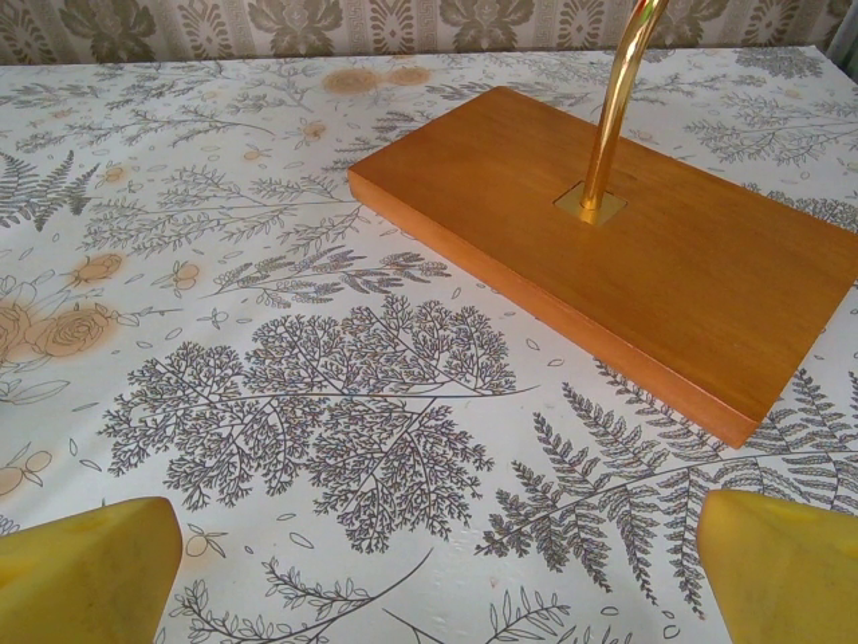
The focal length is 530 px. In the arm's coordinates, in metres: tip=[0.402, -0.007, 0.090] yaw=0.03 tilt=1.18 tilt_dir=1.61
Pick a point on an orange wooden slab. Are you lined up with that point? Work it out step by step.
Orange wooden slab: at (630, 242)
Where the gripper would land if it went straight down: (446, 624)
Offset right in the picture ≈ 0.085 m
Offset up in the picture ≈ 0.140 m
Picture right, in the arm's axes = (cos(yaw), sin(yaw)) = (cos(0.03), sin(0.03)) = (1.000, 0.030)
Picture up, in the arm's axes = (-sin(yaw), cos(yaw)) = (-0.030, 1.000)
Move = offset right * picture right + offset up * picture up = 0.085 * (1.000, 0.030) + 0.140 * (-0.030, 1.000) = (0.081, 0.143) m
Goal = tip + move = (0.402, -0.007) + (0.081, 0.143) = (0.483, 0.136) m
Distance to move = sqrt(0.081^2 + 0.143^2) = 0.164 m
Lined up (within 0.02 m)? 0.164 >= 0.02, so no
